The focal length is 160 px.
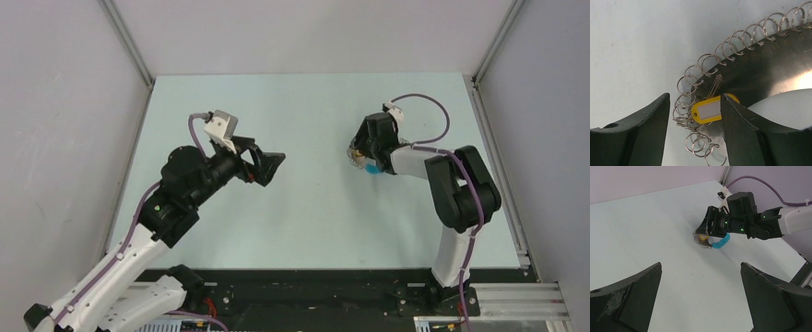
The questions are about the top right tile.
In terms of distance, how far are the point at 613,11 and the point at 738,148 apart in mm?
240

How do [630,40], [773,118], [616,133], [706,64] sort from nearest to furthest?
[616,133], [773,118], [706,64], [630,40]

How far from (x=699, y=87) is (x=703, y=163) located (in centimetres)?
8.7

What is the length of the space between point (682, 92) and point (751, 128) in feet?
0.393

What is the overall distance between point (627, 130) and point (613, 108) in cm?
19.4

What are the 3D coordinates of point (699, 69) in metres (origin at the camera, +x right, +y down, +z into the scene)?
(-0.002, -0.014, 0.170)

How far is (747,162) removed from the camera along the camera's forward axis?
0.073 metres

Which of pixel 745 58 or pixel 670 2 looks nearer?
pixel 745 58

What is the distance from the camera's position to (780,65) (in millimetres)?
141

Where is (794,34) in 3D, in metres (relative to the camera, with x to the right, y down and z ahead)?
(0.079, -0.041, 0.134)

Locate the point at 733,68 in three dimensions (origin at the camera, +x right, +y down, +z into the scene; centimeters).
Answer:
(3.2, -1.4, 15.4)

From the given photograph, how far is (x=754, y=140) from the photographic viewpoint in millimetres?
63

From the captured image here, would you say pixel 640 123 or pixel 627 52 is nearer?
pixel 640 123

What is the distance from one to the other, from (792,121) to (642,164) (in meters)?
0.127

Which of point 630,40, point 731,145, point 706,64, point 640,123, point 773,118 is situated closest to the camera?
point 640,123

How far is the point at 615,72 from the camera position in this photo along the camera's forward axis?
22.5 cm

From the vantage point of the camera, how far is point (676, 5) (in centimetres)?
17.8

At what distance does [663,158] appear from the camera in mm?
201

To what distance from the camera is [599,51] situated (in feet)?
0.775

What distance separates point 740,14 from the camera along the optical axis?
152 millimetres

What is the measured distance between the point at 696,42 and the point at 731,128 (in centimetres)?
10.2

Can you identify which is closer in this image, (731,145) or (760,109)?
(731,145)

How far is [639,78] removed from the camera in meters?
0.207
